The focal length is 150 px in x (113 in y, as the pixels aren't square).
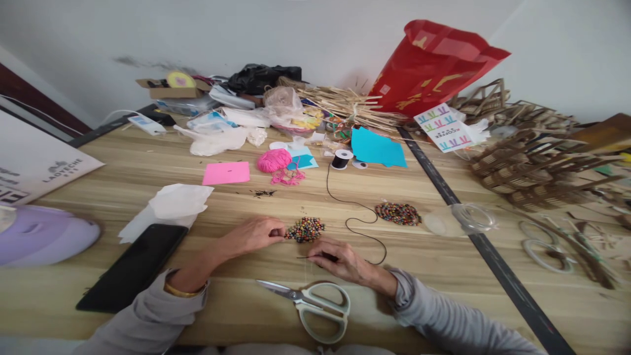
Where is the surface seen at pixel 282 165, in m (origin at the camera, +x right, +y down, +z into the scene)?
(-0.080, -0.059, 0.451)

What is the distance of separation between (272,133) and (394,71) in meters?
0.560

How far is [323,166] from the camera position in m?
0.523

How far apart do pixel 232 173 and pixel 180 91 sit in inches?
19.48

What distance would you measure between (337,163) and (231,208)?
1.165 feet

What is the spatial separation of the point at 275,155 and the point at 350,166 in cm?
26.4

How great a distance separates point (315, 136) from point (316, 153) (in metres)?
0.090

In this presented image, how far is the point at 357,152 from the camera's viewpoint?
591 mm

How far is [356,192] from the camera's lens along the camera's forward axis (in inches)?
17.98

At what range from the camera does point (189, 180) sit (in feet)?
1.393

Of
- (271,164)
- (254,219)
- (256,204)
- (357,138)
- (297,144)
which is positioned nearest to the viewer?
(254,219)

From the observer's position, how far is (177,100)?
0.609 m

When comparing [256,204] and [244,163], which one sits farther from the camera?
[244,163]

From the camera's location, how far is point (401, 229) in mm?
389

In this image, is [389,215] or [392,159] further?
[392,159]

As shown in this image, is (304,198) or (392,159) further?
(392,159)

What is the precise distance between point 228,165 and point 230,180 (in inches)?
3.25

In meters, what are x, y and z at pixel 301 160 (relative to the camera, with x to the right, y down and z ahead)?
(-0.026, -0.093, 0.526)

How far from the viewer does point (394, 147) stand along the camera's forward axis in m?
0.662

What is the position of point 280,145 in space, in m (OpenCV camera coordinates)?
(-0.106, -0.170, 0.562)

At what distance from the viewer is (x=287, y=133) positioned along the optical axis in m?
0.598

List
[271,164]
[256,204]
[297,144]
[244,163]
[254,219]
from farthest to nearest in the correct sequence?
[297,144]
[244,163]
[271,164]
[256,204]
[254,219]

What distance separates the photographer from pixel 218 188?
16.25 inches
